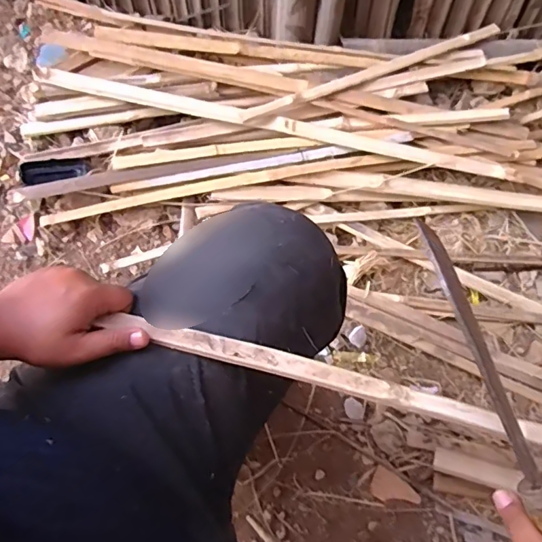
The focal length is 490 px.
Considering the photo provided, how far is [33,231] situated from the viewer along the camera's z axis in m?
0.903

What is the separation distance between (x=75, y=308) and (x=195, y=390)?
12.7 cm

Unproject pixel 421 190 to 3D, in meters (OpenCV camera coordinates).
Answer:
(0.276, -0.148, 0.907)

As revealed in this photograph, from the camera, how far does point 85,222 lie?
908 millimetres

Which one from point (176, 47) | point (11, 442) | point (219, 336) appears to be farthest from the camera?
point (176, 47)

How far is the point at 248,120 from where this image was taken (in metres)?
0.889

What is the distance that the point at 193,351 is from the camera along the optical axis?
0.439 meters

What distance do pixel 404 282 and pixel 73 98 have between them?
690mm

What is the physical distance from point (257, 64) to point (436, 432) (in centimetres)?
73.7

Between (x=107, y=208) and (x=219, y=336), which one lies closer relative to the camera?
(x=219, y=336)

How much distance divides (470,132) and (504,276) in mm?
275

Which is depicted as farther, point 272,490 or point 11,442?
point 272,490

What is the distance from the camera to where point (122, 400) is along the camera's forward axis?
0.435 m

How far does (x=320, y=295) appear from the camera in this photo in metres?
0.498

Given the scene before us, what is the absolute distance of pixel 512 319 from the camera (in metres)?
0.850

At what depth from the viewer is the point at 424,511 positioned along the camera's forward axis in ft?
2.515

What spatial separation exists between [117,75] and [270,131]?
0.312 meters

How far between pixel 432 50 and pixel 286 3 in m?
0.298

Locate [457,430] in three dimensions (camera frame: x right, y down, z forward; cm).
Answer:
(30.0, 25.7, 79.4)

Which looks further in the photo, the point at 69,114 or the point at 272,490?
the point at 69,114

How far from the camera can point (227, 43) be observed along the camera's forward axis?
95.8cm

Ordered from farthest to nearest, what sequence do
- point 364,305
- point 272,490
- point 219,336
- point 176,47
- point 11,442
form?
point 176,47, point 364,305, point 272,490, point 219,336, point 11,442

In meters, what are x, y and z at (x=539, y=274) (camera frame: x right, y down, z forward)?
(0.492, 0.006, 0.904)
